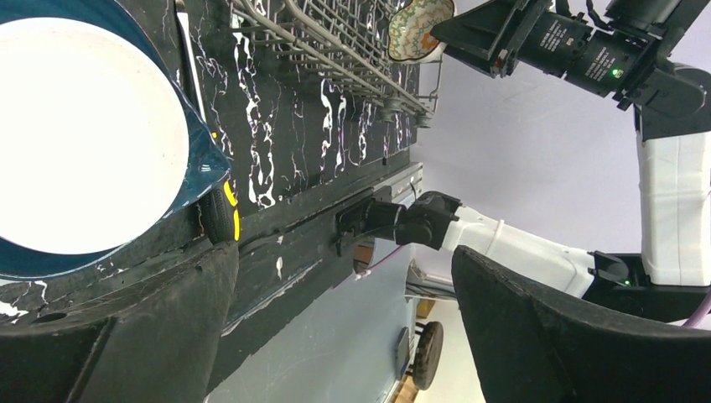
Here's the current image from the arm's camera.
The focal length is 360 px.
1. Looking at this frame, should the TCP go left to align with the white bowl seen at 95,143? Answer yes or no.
Yes
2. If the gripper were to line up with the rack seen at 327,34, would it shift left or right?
left
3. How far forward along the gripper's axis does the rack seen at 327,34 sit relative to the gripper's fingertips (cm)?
19.2
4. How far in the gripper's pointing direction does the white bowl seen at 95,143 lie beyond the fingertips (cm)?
5.6
